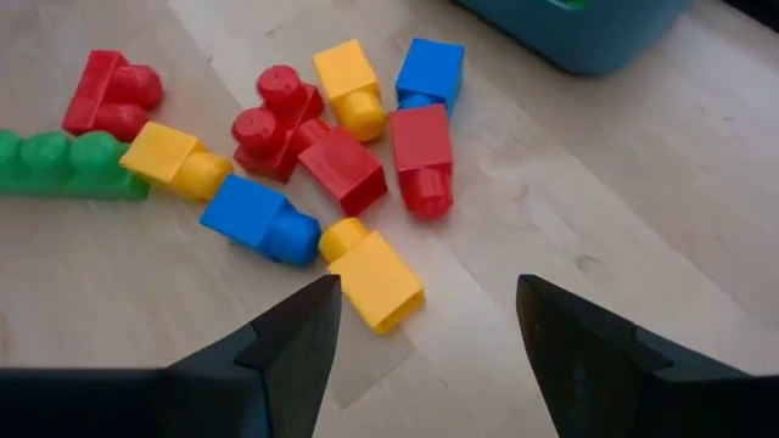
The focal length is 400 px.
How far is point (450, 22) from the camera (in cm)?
28.2
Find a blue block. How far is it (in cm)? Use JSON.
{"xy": [250, 213], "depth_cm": 20.6}
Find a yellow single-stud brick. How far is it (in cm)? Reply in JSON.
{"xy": [347, 77], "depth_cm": 23.3}
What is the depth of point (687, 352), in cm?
6.5
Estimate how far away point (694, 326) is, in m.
0.192
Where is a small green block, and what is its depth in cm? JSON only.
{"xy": [55, 166], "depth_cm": 23.0}
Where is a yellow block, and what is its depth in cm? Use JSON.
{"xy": [168, 157], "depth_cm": 22.6}
